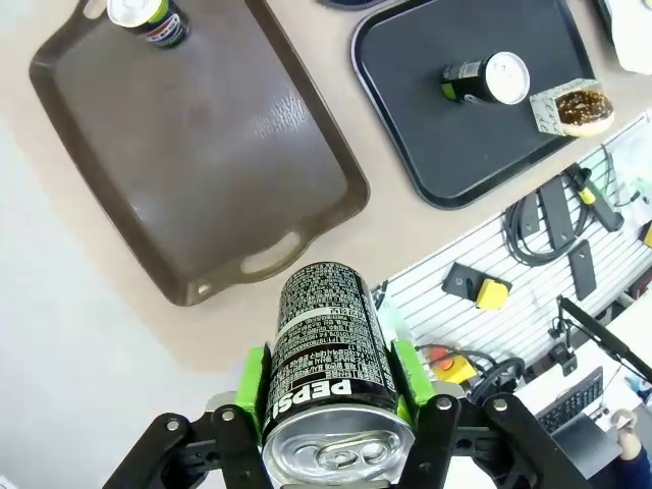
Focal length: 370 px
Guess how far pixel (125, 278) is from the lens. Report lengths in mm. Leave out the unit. 441
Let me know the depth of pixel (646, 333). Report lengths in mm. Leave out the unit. 807
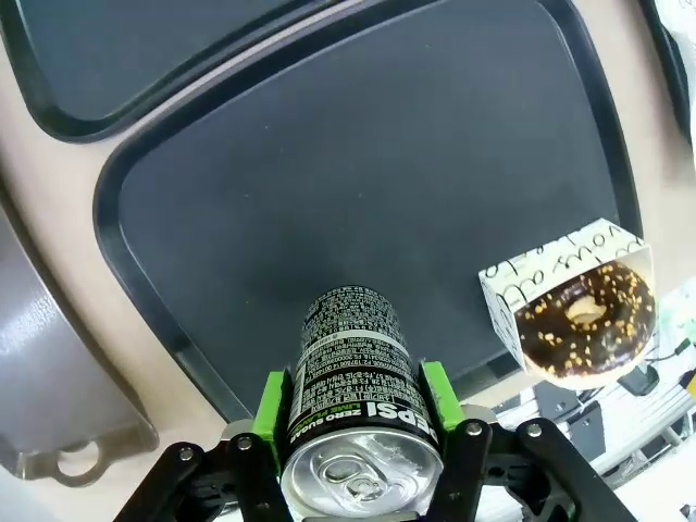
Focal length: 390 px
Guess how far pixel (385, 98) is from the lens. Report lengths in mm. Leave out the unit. 207
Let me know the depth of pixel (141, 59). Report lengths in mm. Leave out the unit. 182
